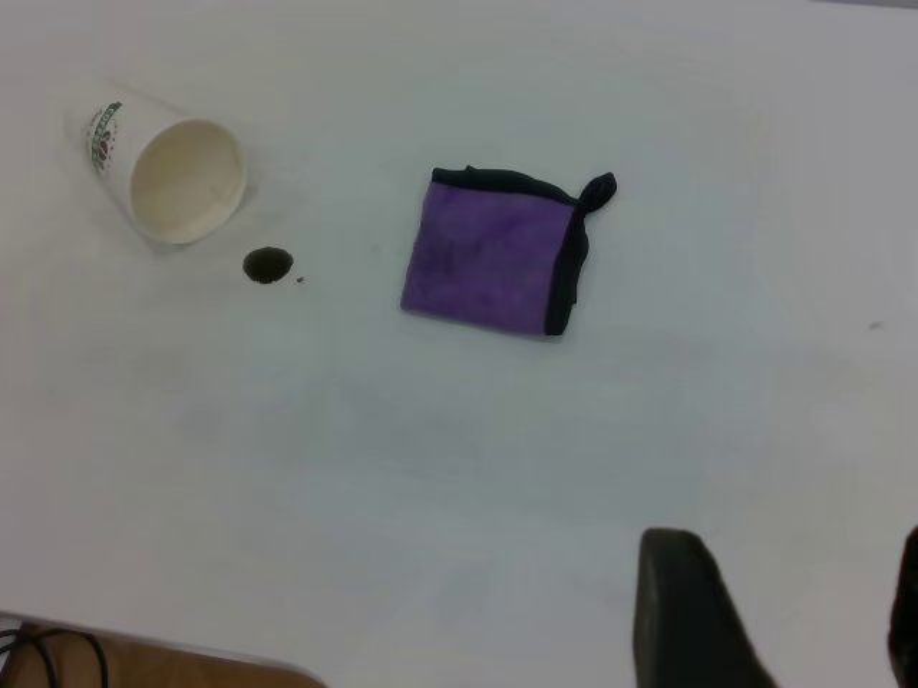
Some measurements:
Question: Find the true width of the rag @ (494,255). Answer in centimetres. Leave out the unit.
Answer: 11.7

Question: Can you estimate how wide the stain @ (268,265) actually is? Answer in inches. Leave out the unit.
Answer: 1.2

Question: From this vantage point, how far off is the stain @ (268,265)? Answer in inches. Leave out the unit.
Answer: 23.5

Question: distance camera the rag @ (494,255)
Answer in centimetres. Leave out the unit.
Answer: 58.3

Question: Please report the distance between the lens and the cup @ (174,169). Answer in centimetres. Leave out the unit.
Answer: 60.9

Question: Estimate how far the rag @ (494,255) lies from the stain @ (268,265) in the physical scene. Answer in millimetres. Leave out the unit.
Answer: 154

